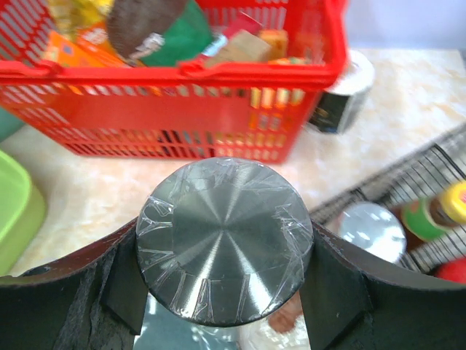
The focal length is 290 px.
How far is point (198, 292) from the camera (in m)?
0.096
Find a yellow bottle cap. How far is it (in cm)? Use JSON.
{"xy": [452, 198], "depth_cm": 21.6}
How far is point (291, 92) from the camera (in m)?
0.301
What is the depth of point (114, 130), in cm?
41.0
